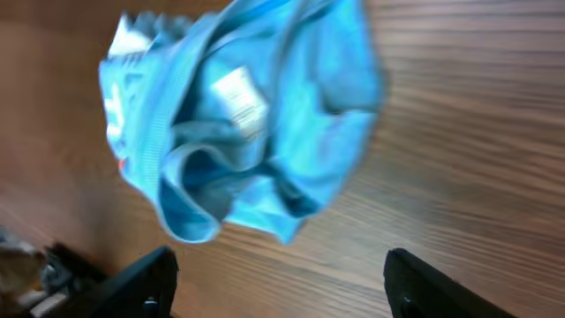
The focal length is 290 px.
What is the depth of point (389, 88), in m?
0.198
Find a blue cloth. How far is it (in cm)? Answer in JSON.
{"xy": [242, 91], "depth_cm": 17.9}
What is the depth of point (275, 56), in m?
0.175
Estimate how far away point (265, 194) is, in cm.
20.7
